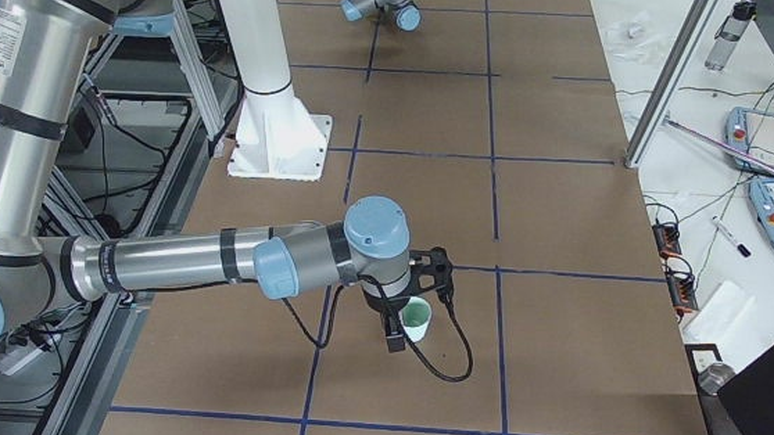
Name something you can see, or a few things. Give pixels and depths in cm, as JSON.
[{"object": "clear water bottle", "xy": [730, 32], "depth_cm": 181.8}, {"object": "white pedestal column with base", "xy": [279, 137], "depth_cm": 138.3}]
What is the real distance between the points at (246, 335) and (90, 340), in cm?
117.1
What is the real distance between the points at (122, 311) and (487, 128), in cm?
162.7
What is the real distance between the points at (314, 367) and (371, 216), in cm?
56.7
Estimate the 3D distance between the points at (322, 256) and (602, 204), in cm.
99.0
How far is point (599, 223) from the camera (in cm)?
132.4
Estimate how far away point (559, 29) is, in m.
1.867
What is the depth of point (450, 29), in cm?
186.5
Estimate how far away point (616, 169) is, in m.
1.434
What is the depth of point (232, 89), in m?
1.335
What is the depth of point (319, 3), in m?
1.960
